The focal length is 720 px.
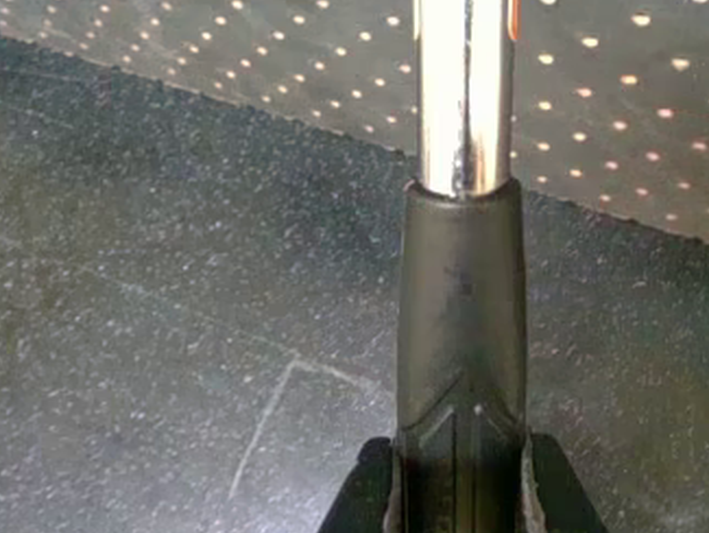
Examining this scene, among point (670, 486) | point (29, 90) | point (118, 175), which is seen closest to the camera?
point (670, 486)

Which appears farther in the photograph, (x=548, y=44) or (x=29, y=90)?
(x=29, y=90)

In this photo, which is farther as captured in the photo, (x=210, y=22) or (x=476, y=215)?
(x=210, y=22)

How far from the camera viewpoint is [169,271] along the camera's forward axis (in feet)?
1.086

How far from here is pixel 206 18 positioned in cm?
28.6

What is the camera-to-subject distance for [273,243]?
0.321 meters

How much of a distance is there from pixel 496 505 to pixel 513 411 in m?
0.012

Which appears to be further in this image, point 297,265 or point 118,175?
point 118,175

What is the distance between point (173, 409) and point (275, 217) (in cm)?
9.1

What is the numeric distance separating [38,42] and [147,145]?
95 mm

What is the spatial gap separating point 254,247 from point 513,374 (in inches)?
9.93

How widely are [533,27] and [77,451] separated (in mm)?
247

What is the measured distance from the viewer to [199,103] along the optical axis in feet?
1.168

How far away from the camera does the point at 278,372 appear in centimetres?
30.2

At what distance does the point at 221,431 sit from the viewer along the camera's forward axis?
0.301 m

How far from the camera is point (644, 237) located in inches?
10.83

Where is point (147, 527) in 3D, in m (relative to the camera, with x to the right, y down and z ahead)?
(-0.079, 0.101, 0.297)

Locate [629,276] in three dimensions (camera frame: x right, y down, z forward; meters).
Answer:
(0.109, 0.004, 0.272)

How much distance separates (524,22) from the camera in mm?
200

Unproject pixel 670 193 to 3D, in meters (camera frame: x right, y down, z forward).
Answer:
(0.115, -0.026, 0.246)

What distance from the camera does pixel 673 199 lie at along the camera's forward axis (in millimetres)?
250

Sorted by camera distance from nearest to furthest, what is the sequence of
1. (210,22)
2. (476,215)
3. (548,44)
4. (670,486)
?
(476,215) → (548,44) → (670,486) → (210,22)

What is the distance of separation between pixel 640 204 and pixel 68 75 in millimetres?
290
